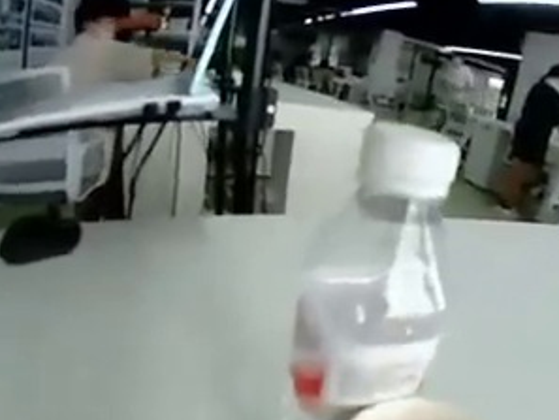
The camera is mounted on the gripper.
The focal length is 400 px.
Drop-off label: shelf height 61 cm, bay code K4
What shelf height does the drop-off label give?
61 cm
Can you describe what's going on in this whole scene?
A clear plastic bottle with a white cap is in the foreground, in front of a pale surface. Behind it is a busy indoor workspace with equipment, dark upright posts and strips of ceiling lights. Parts of people can be seen in the blurry background.
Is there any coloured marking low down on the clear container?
Yes, there is a small red patch near its lower left side.
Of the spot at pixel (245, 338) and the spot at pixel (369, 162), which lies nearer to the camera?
The spot at pixel (369, 162).
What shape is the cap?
A short, rounded cylinder
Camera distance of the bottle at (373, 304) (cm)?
Approximately 12.4 cm.
